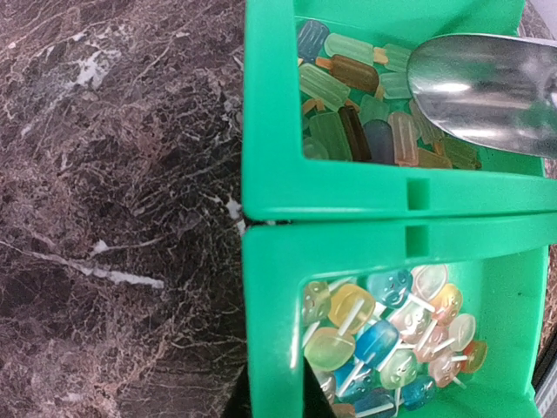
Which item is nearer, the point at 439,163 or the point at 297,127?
the point at 297,127

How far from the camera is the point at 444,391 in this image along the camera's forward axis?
13.6 cm

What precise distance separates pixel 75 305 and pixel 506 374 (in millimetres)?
257

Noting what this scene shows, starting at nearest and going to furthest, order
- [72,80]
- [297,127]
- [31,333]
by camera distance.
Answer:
[297,127], [31,333], [72,80]

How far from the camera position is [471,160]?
0.473 ft

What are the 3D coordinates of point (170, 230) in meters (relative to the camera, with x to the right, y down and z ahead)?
(-0.055, 0.011, 0.156)

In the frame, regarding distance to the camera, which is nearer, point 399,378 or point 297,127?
point 297,127

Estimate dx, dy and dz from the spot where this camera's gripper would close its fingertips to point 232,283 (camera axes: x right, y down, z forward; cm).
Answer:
(-2.4, -1.4, 6.8)

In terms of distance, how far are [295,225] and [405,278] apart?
103 millimetres

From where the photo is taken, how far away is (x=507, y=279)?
0.13 meters

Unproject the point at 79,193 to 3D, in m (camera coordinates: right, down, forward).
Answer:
(-0.109, -0.009, 0.146)

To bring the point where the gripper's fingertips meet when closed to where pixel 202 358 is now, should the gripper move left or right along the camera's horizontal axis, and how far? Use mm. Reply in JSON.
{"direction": "left", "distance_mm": 41}

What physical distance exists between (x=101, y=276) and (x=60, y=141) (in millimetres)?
84

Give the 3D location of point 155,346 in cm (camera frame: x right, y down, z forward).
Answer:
(-6.5, 7.6, 14.7)

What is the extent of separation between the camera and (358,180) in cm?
5.3

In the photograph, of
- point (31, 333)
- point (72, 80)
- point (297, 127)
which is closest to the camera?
point (297, 127)

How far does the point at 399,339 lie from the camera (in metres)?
0.13

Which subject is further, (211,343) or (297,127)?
(211,343)

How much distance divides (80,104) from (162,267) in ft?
0.37

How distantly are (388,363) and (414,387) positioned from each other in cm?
2.8

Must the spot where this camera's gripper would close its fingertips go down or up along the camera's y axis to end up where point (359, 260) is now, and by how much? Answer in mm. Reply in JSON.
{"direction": "up", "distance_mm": 45}

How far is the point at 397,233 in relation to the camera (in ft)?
0.18

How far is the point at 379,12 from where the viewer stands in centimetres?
13.0

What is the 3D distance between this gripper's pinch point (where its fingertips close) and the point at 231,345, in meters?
0.07

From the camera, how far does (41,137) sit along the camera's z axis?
143mm

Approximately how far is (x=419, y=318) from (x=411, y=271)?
27mm

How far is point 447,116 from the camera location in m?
0.14
